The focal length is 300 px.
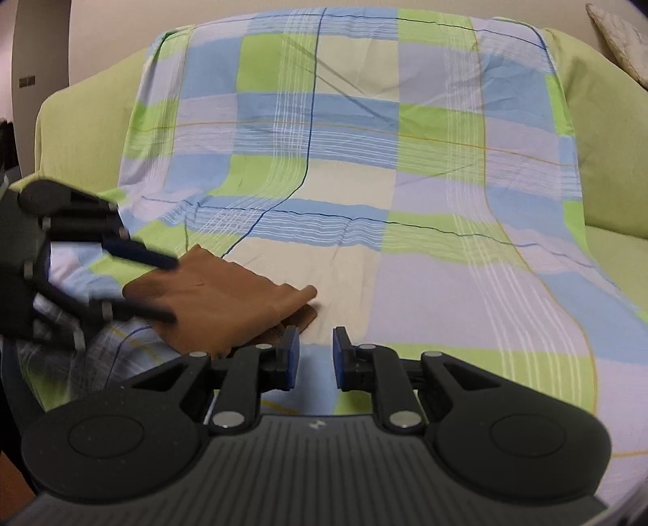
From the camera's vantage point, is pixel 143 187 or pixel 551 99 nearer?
pixel 551 99

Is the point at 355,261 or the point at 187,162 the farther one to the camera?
the point at 187,162

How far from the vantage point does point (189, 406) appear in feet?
0.207

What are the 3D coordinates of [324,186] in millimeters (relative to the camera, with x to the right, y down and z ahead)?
(3, -151, 552)

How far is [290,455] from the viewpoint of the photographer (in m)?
0.047

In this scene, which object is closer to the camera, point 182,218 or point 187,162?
point 182,218

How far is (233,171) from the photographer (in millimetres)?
569

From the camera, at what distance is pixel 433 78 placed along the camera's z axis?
0.461 metres

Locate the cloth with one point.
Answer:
[218,308]

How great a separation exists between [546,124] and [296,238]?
1.751 feet

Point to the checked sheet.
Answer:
(405, 202)

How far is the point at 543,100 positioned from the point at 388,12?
37.1cm

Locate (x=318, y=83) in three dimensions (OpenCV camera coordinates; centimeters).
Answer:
(-0.8, -35.6, 50.6)

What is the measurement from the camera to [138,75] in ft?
1.871

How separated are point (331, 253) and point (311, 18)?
53.7 centimetres

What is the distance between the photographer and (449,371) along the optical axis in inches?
3.18

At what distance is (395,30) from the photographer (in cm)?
45.5

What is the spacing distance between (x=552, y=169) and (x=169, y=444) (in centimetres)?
64.7

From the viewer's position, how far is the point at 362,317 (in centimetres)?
24.1
